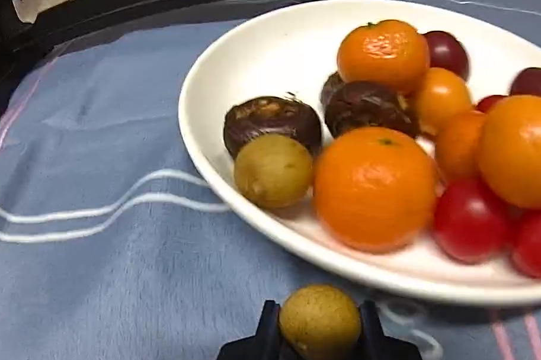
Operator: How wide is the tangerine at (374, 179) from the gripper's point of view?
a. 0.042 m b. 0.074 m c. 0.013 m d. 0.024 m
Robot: a. 0.042 m
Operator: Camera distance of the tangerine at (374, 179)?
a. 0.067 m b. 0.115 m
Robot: b. 0.115 m
